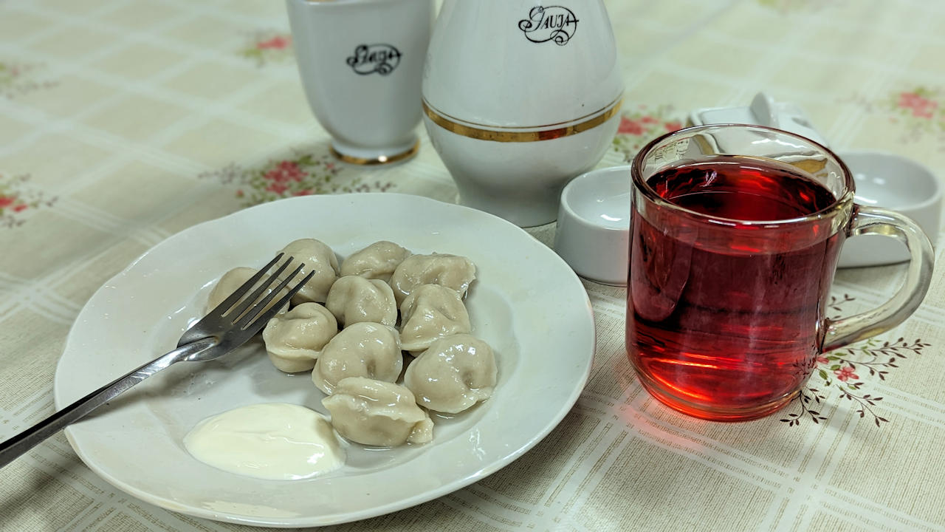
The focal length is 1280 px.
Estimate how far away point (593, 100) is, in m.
0.54
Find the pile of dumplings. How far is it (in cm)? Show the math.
Location: (377, 338)
Edges: (232, 270), (490, 394)
Span in pixels = sqrt((490 - 232)^2 + (394 - 270)^2) = 286 px
Real span: about 10.6 cm
Distance from the camera = focal length * real span / span in pixels = 1280 * 10.6 / 286 = 47.4 cm
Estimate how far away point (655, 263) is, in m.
0.44
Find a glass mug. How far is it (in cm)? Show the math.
Location: (746, 266)
Edges: (692, 414), (794, 135)
Span in pixels = sqrt((794 - 692)^2 + (414 - 135)^2) = 297 px
Real span: about 10.1 cm
Distance from the camera = focal length * real span / span in pixels = 1280 * 10.1 / 297 = 43.5 cm
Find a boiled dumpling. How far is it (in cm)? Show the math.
Location: (377, 413)
Edges: (321, 400), (432, 428)
Span in pixels = sqrt((432 - 321)^2 + (428 - 400)^2) = 114 px
Real span: about 3.9 cm
Distance from the camera = focal length * real span / span in pixels = 1280 * 3.9 / 114 = 43.8 cm
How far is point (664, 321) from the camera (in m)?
0.44
